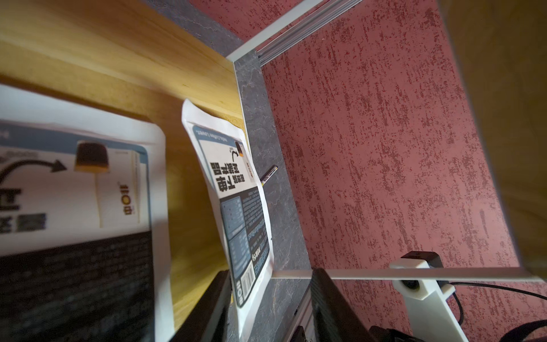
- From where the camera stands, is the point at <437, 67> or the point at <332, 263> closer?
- The point at <437, 67>, I think.
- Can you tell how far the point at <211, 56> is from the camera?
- I'd say 17.3 centimetres.
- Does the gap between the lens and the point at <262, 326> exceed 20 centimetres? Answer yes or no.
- Yes.
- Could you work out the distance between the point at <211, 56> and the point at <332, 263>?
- Somewhere around 66.7 centimetres.
